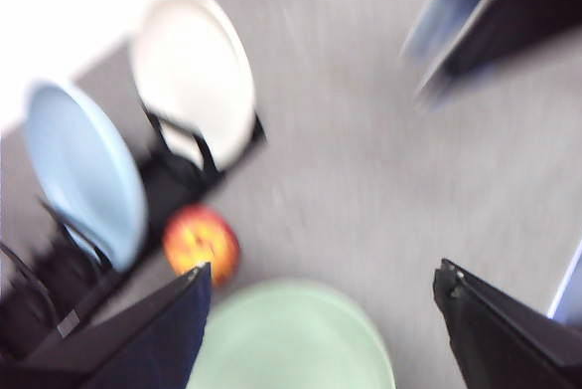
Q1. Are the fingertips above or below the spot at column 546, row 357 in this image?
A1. above

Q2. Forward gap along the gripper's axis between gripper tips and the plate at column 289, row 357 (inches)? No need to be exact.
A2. ~8 in

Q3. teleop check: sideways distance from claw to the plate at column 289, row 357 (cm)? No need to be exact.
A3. 3 cm to the left

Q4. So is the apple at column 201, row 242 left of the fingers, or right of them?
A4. left

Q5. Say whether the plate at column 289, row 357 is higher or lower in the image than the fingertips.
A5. lower

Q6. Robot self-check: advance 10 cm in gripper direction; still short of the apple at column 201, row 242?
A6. yes

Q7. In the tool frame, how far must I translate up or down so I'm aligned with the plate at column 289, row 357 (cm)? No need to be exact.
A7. 22 cm down

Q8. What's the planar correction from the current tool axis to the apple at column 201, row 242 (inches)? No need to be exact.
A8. 5 in to the left / 5 in down

